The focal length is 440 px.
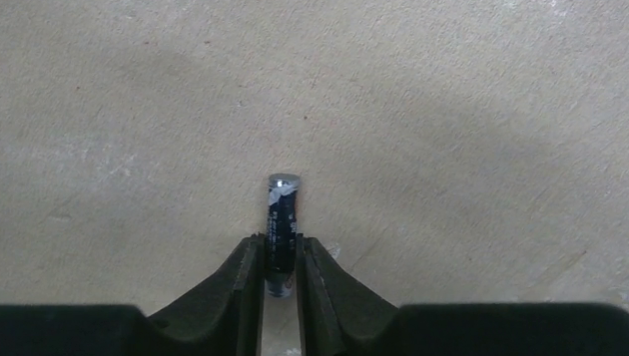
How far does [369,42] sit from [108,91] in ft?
0.288

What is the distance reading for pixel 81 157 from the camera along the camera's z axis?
0.143m

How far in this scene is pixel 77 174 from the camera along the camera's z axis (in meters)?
0.144

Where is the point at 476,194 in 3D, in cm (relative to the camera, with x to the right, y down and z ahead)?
(5.6, 0.6, 15.5)

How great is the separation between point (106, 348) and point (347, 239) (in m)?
0.127

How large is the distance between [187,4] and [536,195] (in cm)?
13.5

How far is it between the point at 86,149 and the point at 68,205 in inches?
0.85

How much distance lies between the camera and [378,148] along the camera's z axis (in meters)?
0.149

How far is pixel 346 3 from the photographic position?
0.454 ft

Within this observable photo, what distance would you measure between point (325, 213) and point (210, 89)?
0.058 metres

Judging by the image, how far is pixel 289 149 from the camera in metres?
0.147

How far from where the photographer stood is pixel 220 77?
14.0cm

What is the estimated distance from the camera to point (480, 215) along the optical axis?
157 millimetres

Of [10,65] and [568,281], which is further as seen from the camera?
[568,281]

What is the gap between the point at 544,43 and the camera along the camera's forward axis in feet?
0.477

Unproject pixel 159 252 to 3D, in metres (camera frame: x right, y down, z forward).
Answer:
(-0.056, 0.027, 0.152)

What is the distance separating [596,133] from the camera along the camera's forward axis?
0.503ft

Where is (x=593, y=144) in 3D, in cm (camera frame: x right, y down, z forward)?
(9.6, -1.2, 15.4)

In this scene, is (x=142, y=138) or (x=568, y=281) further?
(x=568, y=281)

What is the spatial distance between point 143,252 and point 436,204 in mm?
105

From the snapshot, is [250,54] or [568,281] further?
[568,281]
